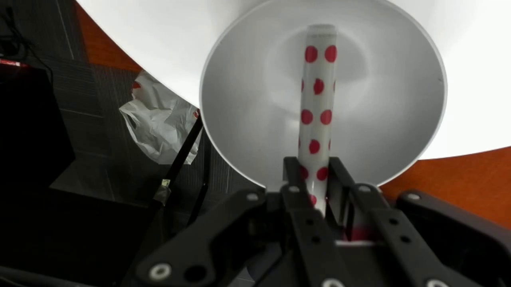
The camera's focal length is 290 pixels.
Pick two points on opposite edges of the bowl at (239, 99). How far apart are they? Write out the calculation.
Physical size ≈ 15.9 cm
Opposite edges: (200, 93), (446, 93)
Size in the image = 446 - 200 = 246 px
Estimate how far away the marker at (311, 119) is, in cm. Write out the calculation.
Physical size ≈ 1.7 cm
Opposite edges: (300, 118), (332, 121)
Size in the image = sqrt((332 - 300)^2 + (121 - 118)^2) = 32 px
Depth = focal length * physical size / size in the image = 290 * 1.7 / 32 = 15.4 cm
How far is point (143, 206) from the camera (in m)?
1.742
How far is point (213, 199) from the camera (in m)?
1.587
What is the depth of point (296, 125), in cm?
28.4
